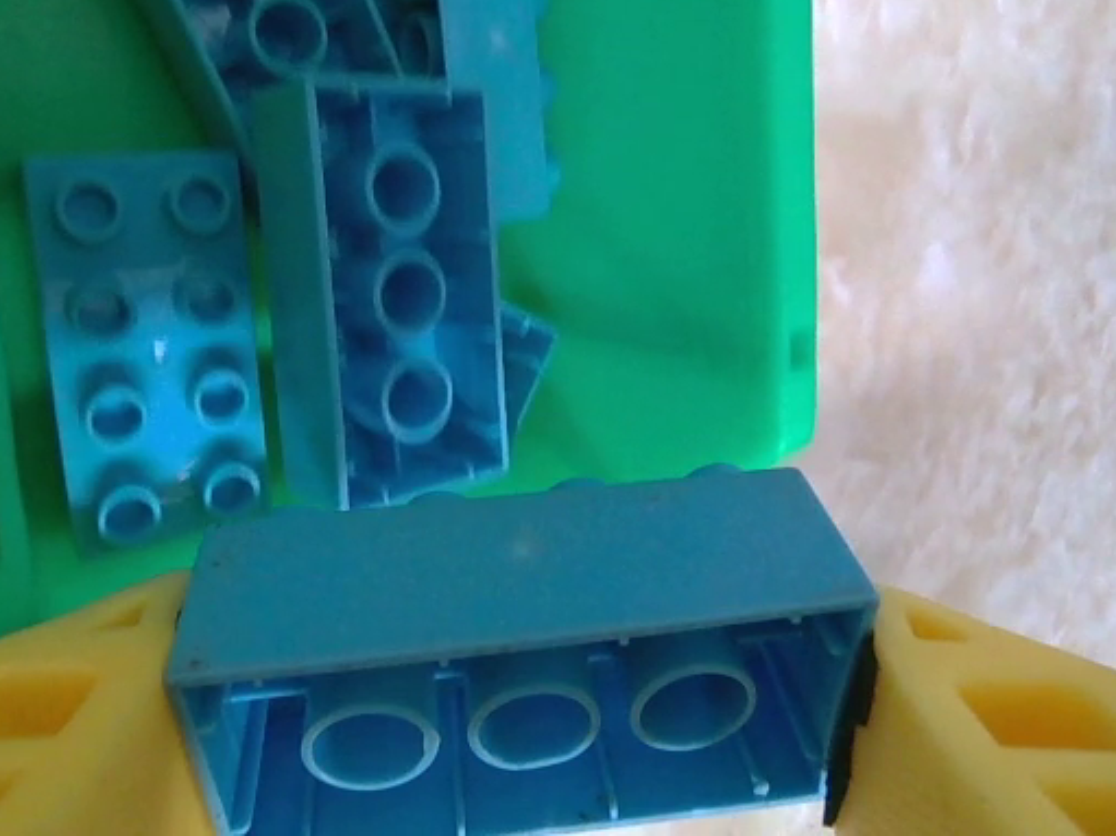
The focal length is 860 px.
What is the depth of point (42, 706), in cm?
6.9
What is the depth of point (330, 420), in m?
0.124
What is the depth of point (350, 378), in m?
0.132
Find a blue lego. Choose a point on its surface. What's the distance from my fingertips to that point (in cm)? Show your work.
Where the fingertips would meet: at (528, 632), depth: about 9.4 cm
Blue lego: at (606, 655), depth: about 8.2 cm
Ahead = object depth - fingertip depth = 8.2 - 9.4 = -1.2 cm
Right of the fingertips: about 0.7 cm
Down from the fingertips: about -0.2 cm
Distance = sqrt(ahead^2 + right^2 + down^2) = sqrt((-1.2)^2 + 0.7^2 + (-0.2)^2) = 1.4 cm
